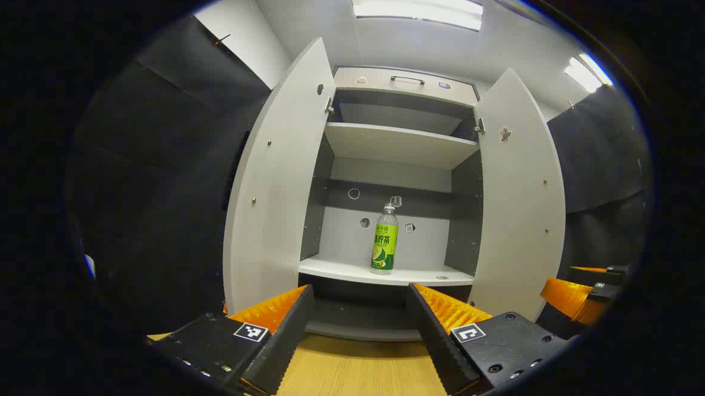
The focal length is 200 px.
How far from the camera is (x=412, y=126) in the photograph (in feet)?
2.277

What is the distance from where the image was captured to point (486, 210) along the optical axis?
0.408 m

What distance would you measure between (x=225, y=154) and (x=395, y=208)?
3.053ft

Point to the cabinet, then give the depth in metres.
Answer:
(399, 142), 0.566 metres

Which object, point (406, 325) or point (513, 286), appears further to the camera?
point (406, 325)

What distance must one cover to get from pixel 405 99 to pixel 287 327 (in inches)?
26.77

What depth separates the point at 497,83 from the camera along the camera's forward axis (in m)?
0.315

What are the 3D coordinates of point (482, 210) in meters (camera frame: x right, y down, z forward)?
(0.350, 0.035, 0.433)

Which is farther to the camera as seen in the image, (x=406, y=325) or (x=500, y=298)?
(x=406, y=325)

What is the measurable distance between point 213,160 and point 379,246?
92.6cm

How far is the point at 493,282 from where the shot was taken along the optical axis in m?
0.304

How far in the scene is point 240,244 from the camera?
0.204 m

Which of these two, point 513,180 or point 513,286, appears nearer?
point 513,286

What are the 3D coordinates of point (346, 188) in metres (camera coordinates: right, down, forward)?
(-0.021, -0.041, 0.712)

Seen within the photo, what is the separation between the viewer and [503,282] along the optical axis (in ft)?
0.889

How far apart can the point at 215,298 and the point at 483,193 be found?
4.230ft

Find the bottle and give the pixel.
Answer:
(385, 240)

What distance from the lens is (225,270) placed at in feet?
0.586

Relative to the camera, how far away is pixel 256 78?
0.930m
